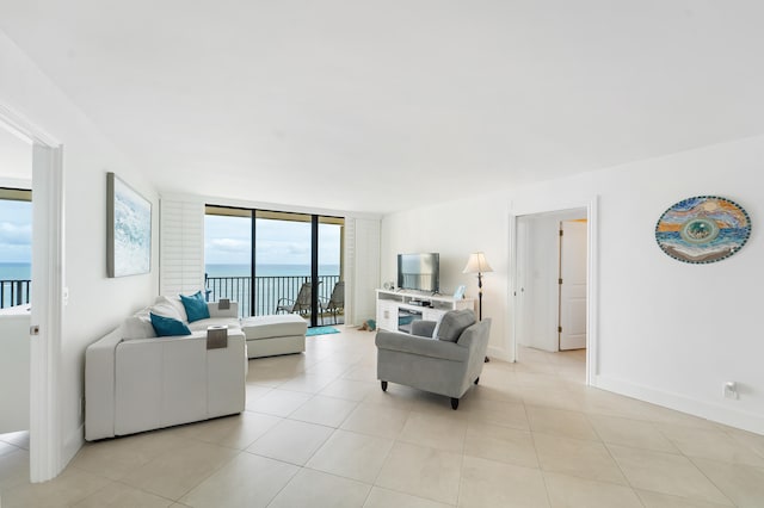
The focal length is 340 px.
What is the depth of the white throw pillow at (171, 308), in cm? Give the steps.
Edge pixels: (150, 306), (187, 318)
Physical size ≈ 39.2 cm
Size in pixels = √((187 - 150)² + (318 - 306)²) = 39 px
Distance from the camera = focal length · physical size / size in pixels = 340 · 39.2 / 39 = 341.7 cm
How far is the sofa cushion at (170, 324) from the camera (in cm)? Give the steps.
Edge pixels: (150, 323), (191, 333)
Physical size ≈ 33.7 cm
Size in pixels = √((191 - 150)² + (333 - 323)²) = 42 px
Distance from the camera = focal length · physical size / size in pixels = 340 · 33.7 / 42 = 272.8 cm
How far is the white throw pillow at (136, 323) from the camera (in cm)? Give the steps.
Edge pixels: (121, 333), (155, 333)
Physical size ≈ 26.4 cm
Size in pixels = 155 - 121 = 34 px
Distance from the camera = focal length · physical size / size in pixels = 340 · 26.4 / 34 = 264.0 cm
